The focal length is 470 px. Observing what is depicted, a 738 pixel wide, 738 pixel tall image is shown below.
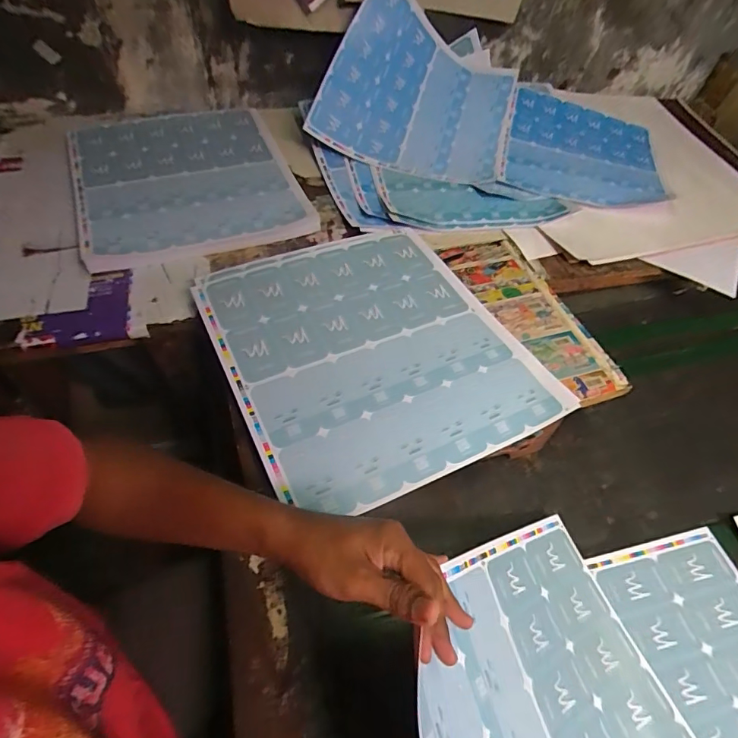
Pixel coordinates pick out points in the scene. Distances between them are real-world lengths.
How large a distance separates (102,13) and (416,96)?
63.8 cm

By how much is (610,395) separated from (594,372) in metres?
0.037

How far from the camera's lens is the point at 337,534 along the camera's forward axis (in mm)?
348

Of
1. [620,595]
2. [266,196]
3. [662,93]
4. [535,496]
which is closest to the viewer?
[620,595]

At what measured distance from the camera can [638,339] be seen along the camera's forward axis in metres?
0.851

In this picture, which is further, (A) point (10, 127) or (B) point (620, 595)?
(A) point (10, 127)

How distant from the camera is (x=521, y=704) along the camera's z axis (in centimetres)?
42.3

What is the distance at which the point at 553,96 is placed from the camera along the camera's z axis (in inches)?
44.44

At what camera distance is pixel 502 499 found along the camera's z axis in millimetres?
654

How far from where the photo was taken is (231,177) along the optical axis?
2.819ft

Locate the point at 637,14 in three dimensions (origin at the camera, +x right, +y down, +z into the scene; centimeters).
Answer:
(60.8, -80.4, 107.2)

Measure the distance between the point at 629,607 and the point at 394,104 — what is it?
0.976 metres

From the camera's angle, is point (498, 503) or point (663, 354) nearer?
point (498, 503)

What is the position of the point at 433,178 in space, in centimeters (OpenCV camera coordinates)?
(12.8, -37.8, 94.1)

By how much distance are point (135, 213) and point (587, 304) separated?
0.824 metres

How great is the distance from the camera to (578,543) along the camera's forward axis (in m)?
0.620

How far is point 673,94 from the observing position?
1274 mm

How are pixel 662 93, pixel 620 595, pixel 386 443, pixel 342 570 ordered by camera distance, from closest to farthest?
pixel 342 570 → pixel 386 443 → pixel 620 595 → pixel 662 93

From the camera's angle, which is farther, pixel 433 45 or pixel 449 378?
pixel 433 45

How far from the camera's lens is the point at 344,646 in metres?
0.515

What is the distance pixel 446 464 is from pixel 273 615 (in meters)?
0.260

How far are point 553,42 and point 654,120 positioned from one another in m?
0.333

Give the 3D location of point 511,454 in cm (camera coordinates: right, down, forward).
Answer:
(20.0, 12.0, 66.5)
